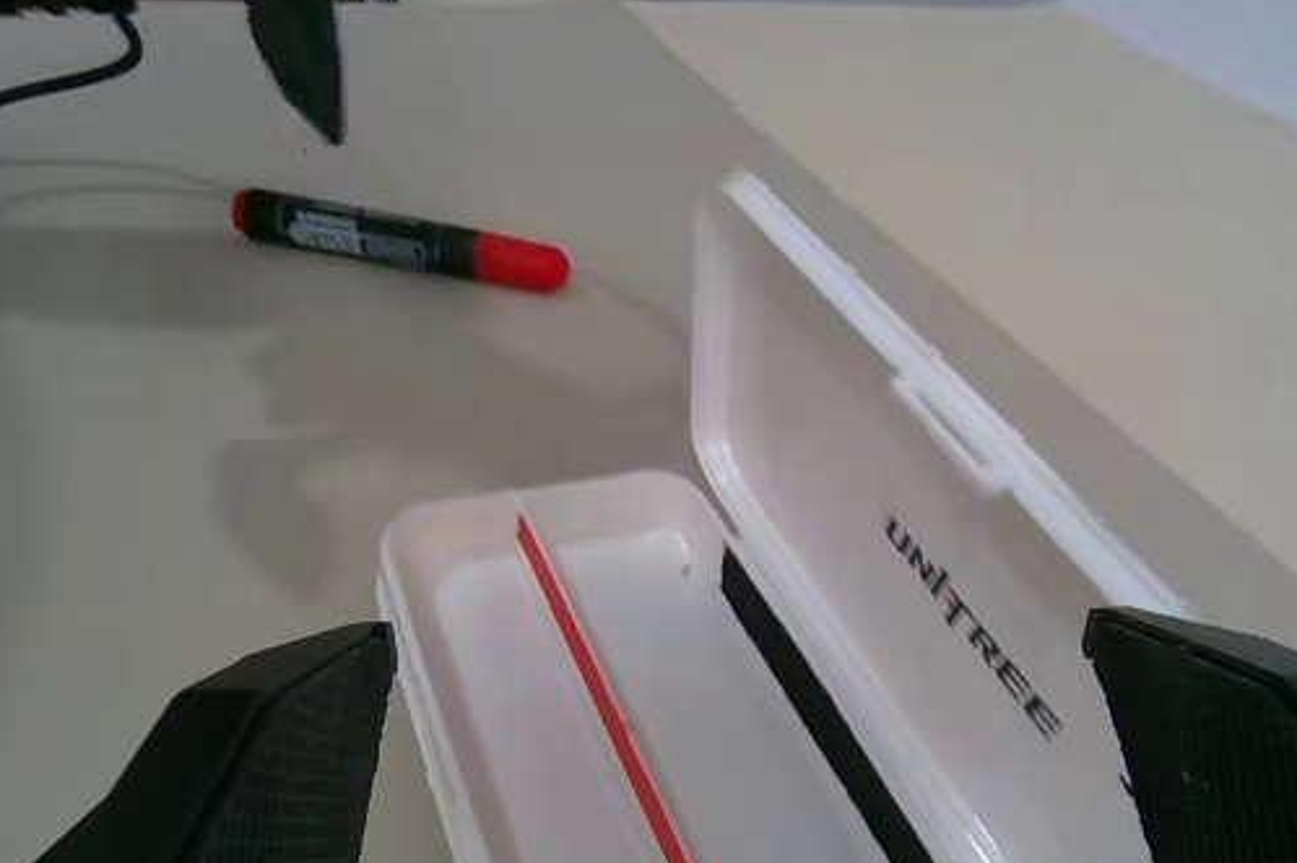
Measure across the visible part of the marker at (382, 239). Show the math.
True span ≈ 12.4 cm
Opposite edges: (235, 211), (567, 274)
Apparent span = √((567 − 235)² + (274 − 211)²) = 338 px
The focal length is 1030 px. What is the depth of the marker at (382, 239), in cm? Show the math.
Distance from the camera = focal length × true span ÷ apparent span = 1030 × 12.4 ÷ 338 = 37.8 cm
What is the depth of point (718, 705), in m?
0.244
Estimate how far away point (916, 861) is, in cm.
21.8
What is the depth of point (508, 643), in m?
0.248
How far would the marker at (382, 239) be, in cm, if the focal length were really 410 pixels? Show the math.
Distance from the camera = focal length × true span ÷ apparent span = 410 × 12.4 ÷ 338 = 15.0 cm
